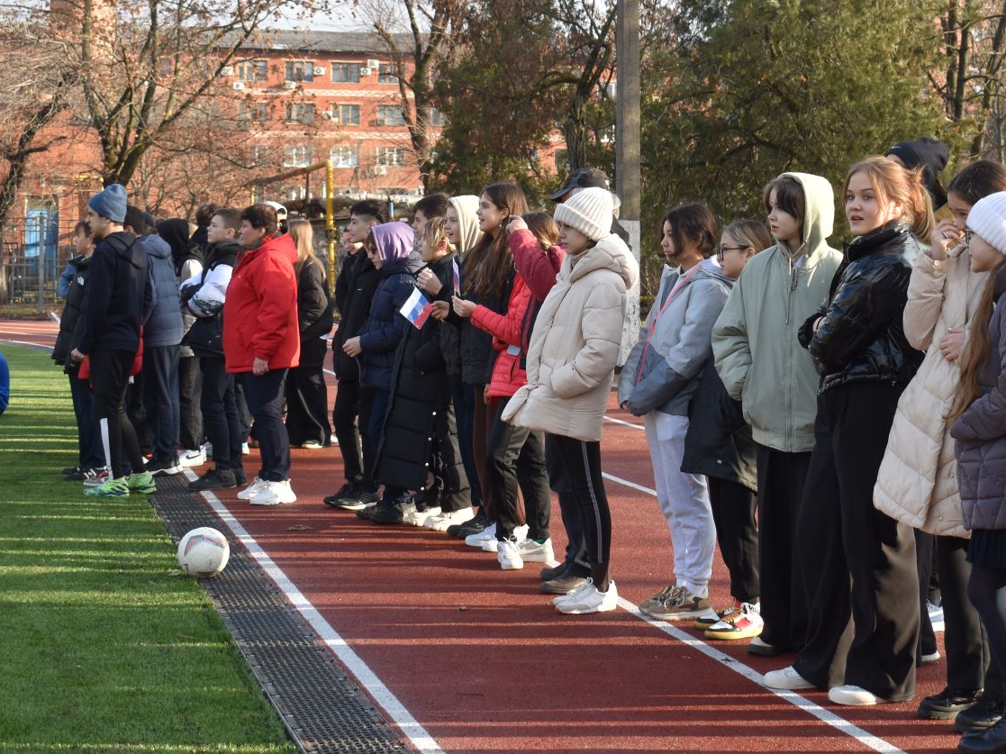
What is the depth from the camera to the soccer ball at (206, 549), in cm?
818.0
